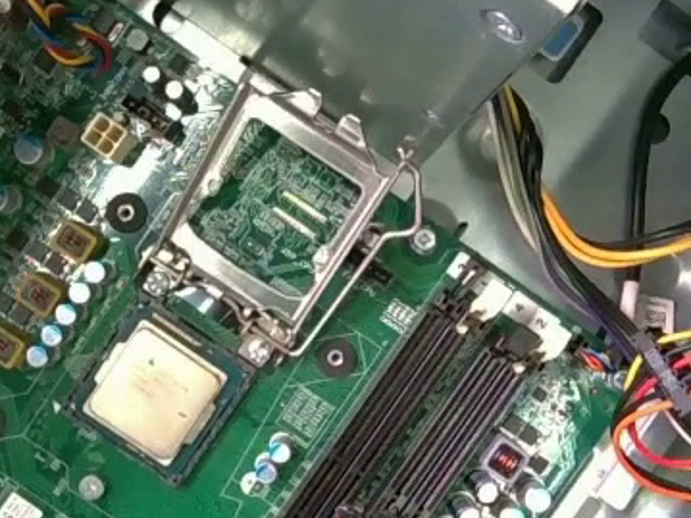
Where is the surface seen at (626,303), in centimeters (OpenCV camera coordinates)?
(8.5, 1.4, 23.2)

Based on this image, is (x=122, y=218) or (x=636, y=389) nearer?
(x=636, y=389)

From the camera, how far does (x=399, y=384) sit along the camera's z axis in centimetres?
22.3

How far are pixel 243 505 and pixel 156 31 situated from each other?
0.142 metres

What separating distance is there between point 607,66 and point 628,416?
108 mm

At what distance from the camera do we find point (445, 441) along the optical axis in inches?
8.69

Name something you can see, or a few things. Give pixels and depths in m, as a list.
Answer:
- cpu (156,389): 0.218 m
- green motherboard (364,316): 0.226 m

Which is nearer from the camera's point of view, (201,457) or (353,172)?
(353,172)

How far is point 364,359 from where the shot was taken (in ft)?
0.742

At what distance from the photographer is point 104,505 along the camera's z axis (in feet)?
0.731

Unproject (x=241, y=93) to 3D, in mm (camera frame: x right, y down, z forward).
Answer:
(-27, -42, 199)

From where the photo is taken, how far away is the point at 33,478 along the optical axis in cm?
22.2

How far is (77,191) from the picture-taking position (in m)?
0.224

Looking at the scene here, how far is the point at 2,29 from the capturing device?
8.78 inches

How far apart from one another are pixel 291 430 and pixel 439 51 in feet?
0.449

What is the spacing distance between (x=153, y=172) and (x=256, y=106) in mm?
42

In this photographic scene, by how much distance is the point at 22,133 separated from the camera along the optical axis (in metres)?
0.223
